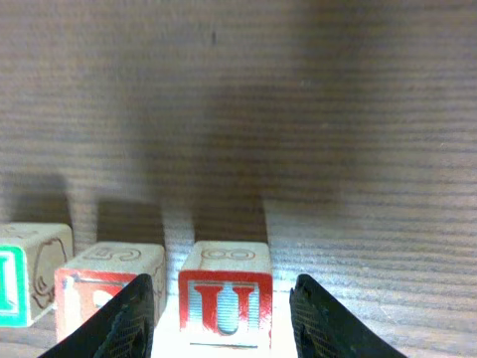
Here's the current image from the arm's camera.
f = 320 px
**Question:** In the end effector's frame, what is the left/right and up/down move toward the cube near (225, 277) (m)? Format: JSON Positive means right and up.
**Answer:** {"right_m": 0.002, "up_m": 0.004}

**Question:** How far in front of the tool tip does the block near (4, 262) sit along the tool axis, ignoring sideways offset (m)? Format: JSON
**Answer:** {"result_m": 0.013}

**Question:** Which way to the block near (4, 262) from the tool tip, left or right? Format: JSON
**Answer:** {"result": "left"}

